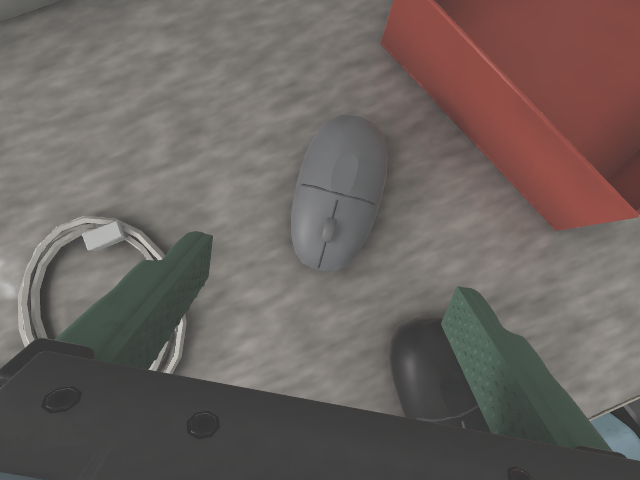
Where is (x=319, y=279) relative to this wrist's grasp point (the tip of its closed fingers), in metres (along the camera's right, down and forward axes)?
(-0.005, 0.012, 0.118)

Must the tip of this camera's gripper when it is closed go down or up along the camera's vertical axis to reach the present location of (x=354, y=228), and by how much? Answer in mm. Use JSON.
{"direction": "up", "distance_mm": 25}

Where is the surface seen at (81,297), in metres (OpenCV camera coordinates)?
(-0.173, 0.042, 0.264)

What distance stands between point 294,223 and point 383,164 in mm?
74

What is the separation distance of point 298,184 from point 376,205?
0.06m

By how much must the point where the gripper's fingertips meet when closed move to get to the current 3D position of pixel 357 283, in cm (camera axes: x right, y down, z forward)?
(2.3, 1.5, 11.9)

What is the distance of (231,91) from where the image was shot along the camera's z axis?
0.28 metres

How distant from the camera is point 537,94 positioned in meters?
0.28

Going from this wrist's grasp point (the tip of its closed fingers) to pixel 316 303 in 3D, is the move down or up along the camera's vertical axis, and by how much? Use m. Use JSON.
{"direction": "down", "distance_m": 0.030}

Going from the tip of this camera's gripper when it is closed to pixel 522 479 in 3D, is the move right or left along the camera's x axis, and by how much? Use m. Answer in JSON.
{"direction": "right", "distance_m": 0.027}

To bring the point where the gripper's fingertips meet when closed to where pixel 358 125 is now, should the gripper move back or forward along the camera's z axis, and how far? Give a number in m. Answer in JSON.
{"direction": "forward", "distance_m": 0.093}

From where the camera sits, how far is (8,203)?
269 millimetres

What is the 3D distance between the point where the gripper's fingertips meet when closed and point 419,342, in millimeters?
114

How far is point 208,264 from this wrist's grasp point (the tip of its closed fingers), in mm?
50

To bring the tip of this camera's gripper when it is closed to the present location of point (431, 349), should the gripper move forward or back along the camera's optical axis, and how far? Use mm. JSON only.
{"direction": "forward", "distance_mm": 80}

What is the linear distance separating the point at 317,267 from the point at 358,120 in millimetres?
106

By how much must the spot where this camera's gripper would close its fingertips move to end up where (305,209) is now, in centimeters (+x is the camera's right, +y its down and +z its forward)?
(-1.5, -3.8, 9.6)

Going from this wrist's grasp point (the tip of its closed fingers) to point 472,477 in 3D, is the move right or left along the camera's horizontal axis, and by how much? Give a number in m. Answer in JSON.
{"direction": "right", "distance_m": 0.018}

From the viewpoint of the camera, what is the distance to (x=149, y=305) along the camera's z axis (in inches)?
3.82

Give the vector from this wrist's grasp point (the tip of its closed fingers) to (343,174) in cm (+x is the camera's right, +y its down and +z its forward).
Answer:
(1.1, -6.0, 8.8)
